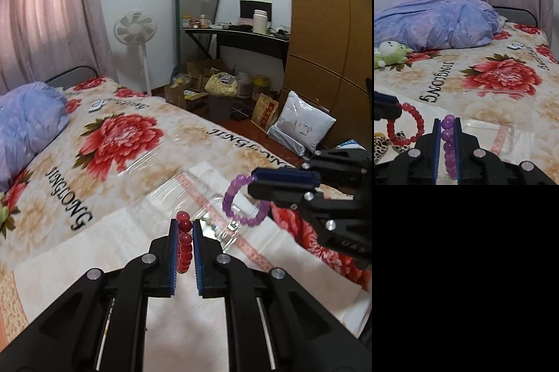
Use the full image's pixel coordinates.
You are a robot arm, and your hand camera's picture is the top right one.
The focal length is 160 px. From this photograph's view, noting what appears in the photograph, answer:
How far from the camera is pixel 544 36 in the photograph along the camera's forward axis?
44.99 inches

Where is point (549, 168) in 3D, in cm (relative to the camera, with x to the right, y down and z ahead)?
(16.7, 14.9, 24.8)

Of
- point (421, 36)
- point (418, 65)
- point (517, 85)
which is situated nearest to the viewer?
point (517, 85)

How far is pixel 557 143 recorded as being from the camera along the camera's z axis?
299 mm

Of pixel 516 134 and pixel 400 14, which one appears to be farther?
pixel 400 14

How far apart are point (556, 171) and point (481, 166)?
0.27 metres

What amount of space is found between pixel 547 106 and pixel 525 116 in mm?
96

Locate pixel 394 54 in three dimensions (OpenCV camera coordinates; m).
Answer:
(-0.314, -0.166, 0.612)

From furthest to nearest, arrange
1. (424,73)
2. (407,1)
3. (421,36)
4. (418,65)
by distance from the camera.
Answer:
(407,1) → (421,36) → (418,65) → (424,73)

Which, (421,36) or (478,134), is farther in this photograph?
(421,36)

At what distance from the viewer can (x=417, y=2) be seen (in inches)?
32.87

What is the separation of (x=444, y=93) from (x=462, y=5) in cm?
57.3

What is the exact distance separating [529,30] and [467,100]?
3.676 feet

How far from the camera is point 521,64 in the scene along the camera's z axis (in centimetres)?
62.3

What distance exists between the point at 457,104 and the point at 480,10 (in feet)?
2.04

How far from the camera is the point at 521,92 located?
456mm

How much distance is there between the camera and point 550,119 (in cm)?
36.8

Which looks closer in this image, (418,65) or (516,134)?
(516,134)

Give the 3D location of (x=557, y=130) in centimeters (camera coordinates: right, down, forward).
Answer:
(23.1, 9.6, 33.4)

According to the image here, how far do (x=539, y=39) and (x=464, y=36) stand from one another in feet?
2.10

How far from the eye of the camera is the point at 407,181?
5.8cm

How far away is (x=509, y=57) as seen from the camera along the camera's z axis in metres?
0.68

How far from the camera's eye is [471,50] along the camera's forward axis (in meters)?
0.77
